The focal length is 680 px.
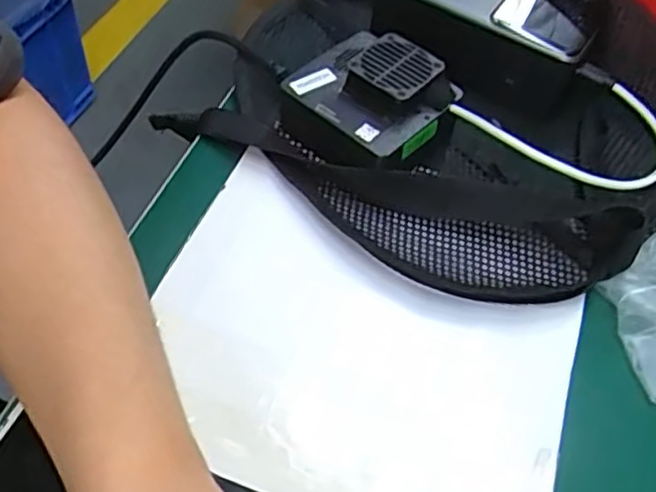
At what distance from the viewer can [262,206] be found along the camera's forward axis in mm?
358

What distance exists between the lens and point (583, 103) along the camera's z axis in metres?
0.387

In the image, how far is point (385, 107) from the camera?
352 mm

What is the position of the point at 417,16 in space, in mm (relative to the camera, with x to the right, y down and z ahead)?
(54, -138, 408)

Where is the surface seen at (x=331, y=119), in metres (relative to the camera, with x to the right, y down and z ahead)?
(0.002, -0.067, 0.356)

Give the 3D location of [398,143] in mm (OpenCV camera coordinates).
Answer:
(36, -53, 349)

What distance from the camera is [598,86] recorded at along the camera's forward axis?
380 mm

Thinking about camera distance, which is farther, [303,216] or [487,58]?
[487,58]

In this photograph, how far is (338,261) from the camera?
0.342 meters

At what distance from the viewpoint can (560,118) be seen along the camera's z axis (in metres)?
0.392

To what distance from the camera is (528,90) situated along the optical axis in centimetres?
39.6

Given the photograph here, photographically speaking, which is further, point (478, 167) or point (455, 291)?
point (478, 167)

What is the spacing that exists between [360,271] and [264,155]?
8.6cm

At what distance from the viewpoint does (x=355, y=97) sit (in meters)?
0.364

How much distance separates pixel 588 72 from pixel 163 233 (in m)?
0.250

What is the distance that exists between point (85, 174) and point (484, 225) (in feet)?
0.650

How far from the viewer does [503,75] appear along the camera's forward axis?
15.70 inches

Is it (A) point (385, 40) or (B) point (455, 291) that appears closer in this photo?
(B) point (455, 291)

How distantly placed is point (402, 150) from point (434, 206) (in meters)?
0.033

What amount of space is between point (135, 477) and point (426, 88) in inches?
9.42

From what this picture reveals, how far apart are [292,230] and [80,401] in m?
0.158
